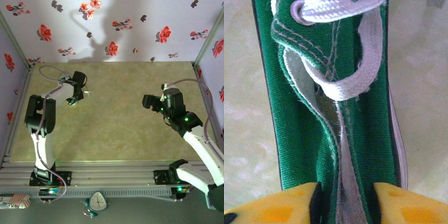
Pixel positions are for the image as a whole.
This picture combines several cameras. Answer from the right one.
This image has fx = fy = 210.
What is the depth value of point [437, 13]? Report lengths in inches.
about 4.8 inches
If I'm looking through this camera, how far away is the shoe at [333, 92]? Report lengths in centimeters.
about 7.2 centimeters
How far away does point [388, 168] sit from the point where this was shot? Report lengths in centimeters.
about 8.9 centimeters
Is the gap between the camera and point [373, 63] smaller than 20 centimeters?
yep
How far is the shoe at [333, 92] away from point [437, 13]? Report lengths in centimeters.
about 9.4 centimeters
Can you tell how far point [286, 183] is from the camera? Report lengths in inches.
about 4.1 inches
